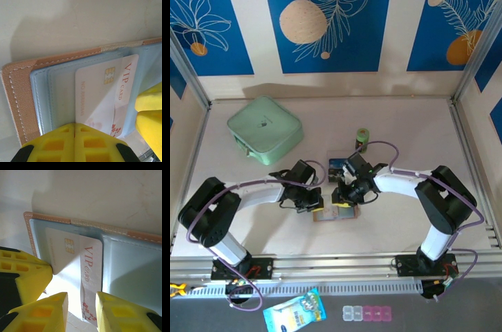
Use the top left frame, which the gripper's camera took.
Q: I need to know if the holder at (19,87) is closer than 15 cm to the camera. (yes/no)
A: Yes.
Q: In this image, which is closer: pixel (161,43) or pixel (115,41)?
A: pixel (115,41)
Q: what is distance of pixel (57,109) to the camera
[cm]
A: 7.9
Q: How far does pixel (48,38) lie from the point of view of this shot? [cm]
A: 6.6
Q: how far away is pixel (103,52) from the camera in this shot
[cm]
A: 8.8
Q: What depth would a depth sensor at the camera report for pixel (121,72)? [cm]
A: 9.8
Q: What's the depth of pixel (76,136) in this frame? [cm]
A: 7.2
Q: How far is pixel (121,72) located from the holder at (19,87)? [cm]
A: 6.9
